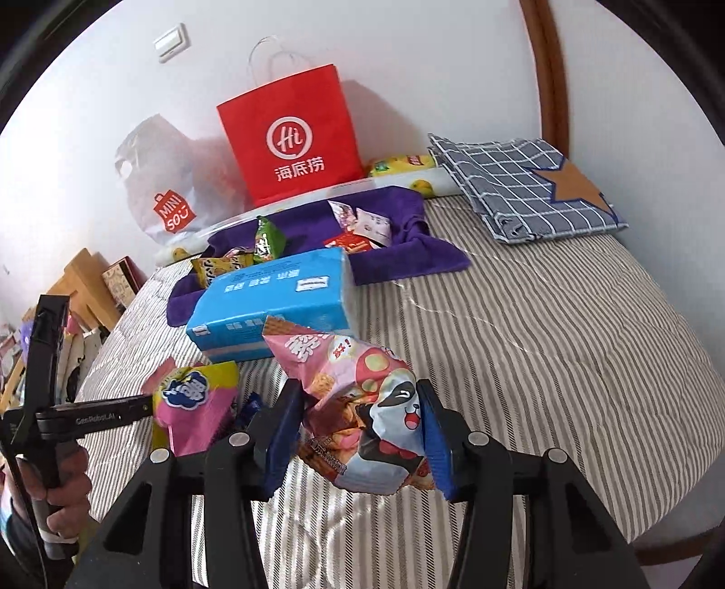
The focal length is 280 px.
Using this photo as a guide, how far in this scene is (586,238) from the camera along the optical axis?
0.947 feet

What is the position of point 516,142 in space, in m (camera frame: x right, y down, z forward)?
(0.325, -0.352, 0.421)

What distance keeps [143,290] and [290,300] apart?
0.492m

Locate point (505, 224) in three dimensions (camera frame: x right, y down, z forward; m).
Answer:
(0.179, -0.109, 0.292)

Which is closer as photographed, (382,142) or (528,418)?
(528,418)

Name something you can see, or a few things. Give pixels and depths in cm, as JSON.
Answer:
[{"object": "red paper bag", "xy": [290, 136], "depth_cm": 41.7}, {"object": "Miniso plastic bag", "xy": [168, 190], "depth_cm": 42.3}, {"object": "checked folded cloth", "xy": [521, 185], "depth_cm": 35.7}]

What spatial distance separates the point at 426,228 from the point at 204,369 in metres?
0.282

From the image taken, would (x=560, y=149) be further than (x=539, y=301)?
Yes

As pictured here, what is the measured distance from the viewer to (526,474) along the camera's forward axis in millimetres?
60

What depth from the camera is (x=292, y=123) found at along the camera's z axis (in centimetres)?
39.9

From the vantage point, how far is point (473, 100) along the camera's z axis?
435 mm

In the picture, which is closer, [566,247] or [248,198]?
[566,247]

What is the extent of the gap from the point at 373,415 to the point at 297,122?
1.616ft

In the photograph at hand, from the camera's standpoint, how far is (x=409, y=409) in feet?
0.327

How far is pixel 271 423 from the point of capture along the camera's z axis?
0.083 metres

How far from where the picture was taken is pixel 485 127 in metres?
0.476

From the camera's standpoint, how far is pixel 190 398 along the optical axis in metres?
0.163

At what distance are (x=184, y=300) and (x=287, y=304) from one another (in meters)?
0.200
